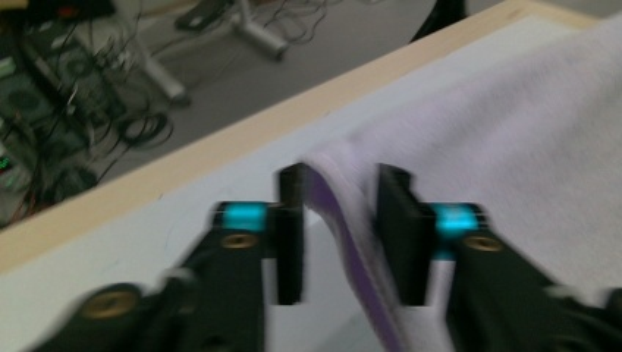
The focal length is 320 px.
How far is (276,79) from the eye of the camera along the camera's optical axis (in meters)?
1.559

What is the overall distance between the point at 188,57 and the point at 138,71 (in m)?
0.267

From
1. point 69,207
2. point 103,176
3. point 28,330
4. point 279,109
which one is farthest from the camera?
point 103,176

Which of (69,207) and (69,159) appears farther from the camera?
(69,159)

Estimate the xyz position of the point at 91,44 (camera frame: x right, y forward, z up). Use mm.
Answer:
(-1215, 1747, 728)

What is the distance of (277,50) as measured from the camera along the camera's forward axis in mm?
1652

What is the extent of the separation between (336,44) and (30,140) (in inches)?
56.87

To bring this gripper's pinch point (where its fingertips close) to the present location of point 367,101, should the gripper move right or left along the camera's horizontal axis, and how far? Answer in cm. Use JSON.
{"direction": "right", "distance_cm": 5.7}

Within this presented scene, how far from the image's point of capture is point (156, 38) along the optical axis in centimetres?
189.9

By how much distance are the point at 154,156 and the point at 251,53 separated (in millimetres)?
806

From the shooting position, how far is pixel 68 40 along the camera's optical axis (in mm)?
1224

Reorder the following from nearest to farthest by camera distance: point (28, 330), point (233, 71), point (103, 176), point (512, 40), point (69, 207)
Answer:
point (28, 330) < point (69, 207) < point (512, 40) < point (103, 176) < point (233, 71)

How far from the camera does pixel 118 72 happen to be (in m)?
1.686

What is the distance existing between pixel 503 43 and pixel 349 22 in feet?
5.295

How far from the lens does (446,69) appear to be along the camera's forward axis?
0.418m

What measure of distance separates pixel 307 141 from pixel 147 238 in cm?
17.8

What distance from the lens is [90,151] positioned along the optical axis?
51.36 inches

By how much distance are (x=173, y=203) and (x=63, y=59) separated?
1.319 metres

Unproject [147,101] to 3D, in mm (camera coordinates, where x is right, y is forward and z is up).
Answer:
(-775, 1498, 351)

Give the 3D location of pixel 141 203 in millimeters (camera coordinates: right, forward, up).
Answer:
(-163, 305, -26)

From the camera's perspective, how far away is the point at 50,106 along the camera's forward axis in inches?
47.34

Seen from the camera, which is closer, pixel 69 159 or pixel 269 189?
pixel 269 189

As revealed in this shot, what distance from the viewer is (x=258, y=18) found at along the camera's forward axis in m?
1.999

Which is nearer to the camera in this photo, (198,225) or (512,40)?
(198,225)

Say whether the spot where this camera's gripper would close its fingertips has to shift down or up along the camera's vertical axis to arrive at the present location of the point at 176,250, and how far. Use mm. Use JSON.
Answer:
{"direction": "down", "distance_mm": 55}

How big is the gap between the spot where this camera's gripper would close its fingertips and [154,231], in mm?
226

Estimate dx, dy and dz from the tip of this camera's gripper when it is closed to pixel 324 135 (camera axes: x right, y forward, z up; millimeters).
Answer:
(5, 232, 51)
